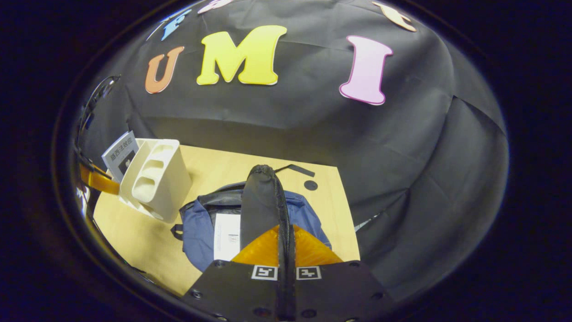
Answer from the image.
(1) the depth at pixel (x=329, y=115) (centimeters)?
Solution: In this image, the depth of pixel (x=329, y=115) is roughly 52 centimeters.
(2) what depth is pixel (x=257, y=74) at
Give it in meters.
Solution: The distance between the lens and pixel (x=257, y=74) is 0.46 meters.
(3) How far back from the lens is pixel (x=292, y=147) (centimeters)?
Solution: The depth of pixel (x=292, y=147) is 64 centimeters.
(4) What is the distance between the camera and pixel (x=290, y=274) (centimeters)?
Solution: Looking through the camera, pixel (x=290, y=274) is about 6 centimeters away.
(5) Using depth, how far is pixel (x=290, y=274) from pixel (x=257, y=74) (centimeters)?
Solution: Pixel (x=257, y=74) lies at a distance from pixel (x=290, y=274) of about 60 centimeters.
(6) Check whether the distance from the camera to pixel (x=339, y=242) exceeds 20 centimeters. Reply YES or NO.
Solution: YES
